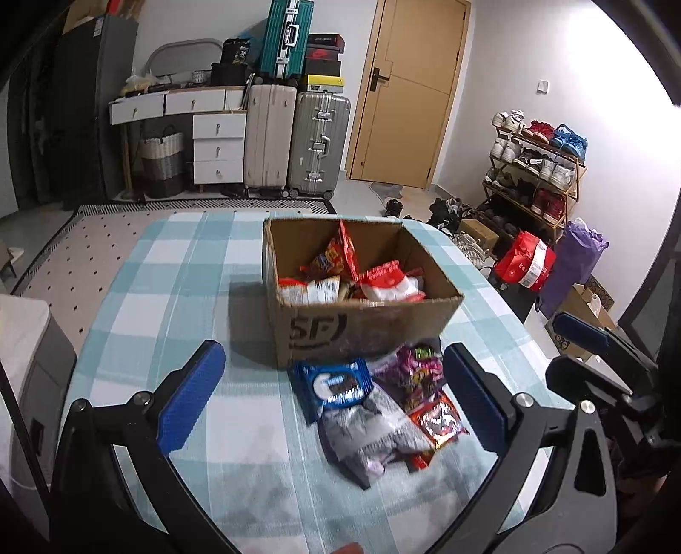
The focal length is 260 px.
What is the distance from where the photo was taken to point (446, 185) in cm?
235.6

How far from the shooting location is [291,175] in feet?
5.470

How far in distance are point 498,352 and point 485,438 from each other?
1.126ft

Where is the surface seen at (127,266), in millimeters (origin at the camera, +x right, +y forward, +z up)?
(-350, 342, 3)

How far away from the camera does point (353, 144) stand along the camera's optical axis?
2099 millimetres

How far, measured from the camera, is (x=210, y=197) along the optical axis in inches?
61.75

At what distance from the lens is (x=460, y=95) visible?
1939mm

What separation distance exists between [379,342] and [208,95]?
1672 mm

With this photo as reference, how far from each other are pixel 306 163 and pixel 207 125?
703mm

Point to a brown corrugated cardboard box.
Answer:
(362, 293)

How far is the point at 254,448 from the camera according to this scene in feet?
0.624

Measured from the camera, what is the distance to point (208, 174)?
151.9cm

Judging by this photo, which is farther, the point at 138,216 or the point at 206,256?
the point at 138,216

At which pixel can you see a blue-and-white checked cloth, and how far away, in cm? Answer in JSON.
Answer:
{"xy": [170, 298], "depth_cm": 31.4}

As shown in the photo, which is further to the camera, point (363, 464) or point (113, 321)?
point (113, 321)

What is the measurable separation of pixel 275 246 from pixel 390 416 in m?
0.246

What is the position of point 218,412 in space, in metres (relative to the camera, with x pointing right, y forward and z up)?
(-0.114, 0.211, -0.142)

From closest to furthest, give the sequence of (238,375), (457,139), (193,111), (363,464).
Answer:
1. (363,464)
2. (238,375)
3. (193,111)
4. (457,139)

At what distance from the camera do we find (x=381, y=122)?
202.7 cm
